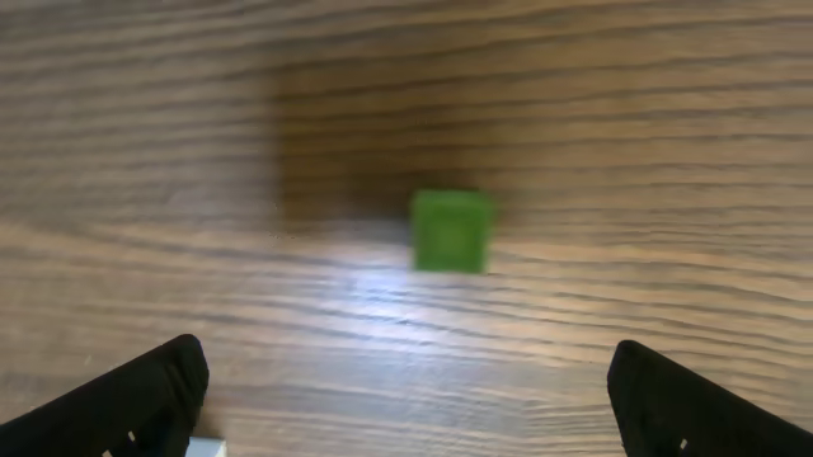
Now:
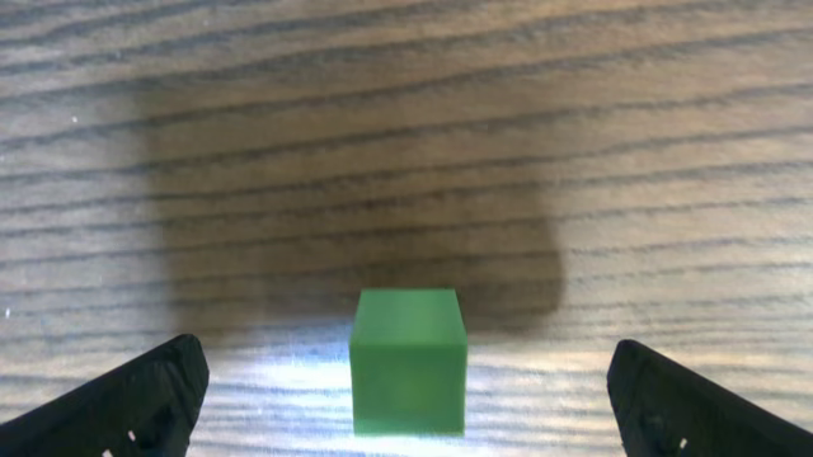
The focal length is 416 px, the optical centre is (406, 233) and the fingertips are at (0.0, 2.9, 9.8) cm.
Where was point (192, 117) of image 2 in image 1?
[315, 66]
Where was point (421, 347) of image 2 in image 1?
[461, 208]
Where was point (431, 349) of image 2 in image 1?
[467, 209]
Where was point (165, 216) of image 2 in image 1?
[287, 134]
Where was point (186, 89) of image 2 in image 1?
[314, 47]
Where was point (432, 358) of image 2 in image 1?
[468, 216]
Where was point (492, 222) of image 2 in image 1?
[508, 145]
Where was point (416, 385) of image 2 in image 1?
[456, 235]
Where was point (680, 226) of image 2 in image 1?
[638, 153]
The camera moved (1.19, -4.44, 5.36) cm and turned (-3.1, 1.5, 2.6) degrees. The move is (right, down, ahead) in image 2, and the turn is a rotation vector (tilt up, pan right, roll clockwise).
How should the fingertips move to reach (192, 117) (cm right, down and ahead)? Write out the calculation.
In image 1: (315, 66)
Lens distortion: small
Corrected for the turn = (315, 66) rotated by (3.1, -1.5, -2.6) degrees = (293, 43)
Shift in x = 293 - 192 = 101 px
Pixels from centre = 293 - 406 = -113 px
Depth = (focal length · move right - pixels from centre · move ahead) / shift = (416 · 1.19 - (-113) · 5.36) / 101 = (495.04 - (-605.68)) / 101 = 1100.72 / 101 = 10.9 cm
Right of the camera = (x - centre x) · depth / focal length = (192 - 406) · 10.9 / 416 = -5.6 cm
Down from the camera = (y - centre y) · depth / focal length = (117 - 233) · 10.9 / 416 = -3.0 cm
From the fingertips = (right, down, depth) - fingertips = (-5.6, -3.0, 10.9) - (0.0, 2.9, 9.8) = (-5.6, -5.9, 1.1) cm
Would the fingertips close on that exact spot? no
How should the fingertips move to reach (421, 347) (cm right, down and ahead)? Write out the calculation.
In image 1: (461, 208)
Lens distortion: small
Corrected for the turn = (461, 208) rotated by (3.1, -1.5, -2.6) degrees = (448, 183)
Shift in y = 183 - 347 = -164 px
Pixels from centre = 183 - 233 = -50 px
Depth = (focal length · move down - pixels from centre · move ahead) / shift = (416 · (-4.44) - (-50) · 5.36) / (-164) = (-1847.04 - (-268)) / (-164) = -1579.04 / (-164) = 9.6 cm
Right of the camera = (x - centre x) · depth / focal length = (421 - 406) · 9.6 / 416 = 0.3 cm
Down from the camera = (y - centre y) · depth / focal length = (347 - 233) · 9.6 / 416 = 2.6 cm
From the fingertips = (right, down, depth) - fingertips = (0.3, 2.6, 9.6) - (0.0, 2.9, 9.8) = (0.3, -0.3, -0.2) cm
Would the fingertips close on that exact spot? yes
